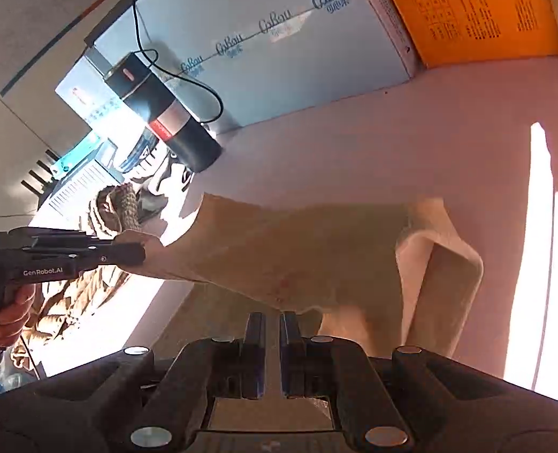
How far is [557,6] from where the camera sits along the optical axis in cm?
25.4

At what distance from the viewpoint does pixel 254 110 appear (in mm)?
616

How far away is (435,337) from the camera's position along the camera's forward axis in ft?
0.807

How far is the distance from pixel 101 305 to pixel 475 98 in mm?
565

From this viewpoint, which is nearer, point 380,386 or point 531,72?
point 380,386

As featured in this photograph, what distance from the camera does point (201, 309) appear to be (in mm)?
401

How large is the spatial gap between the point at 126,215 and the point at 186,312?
28.9cm

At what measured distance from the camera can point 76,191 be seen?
0.857 metres

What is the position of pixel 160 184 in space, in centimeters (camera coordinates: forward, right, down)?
(68.7, -21.0, -7.5)

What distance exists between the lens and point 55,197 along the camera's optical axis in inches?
34.17

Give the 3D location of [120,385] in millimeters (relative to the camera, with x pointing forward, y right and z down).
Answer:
(70, -31, 32)

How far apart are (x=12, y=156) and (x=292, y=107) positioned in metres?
2.126

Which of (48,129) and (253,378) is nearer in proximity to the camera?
(253,378)

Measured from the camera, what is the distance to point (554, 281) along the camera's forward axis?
220mm

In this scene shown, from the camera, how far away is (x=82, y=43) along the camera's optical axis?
217.1 centimetres

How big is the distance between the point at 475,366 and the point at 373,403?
7.77 inches

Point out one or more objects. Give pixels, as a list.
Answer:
- garment (307, 243)

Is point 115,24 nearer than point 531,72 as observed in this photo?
No
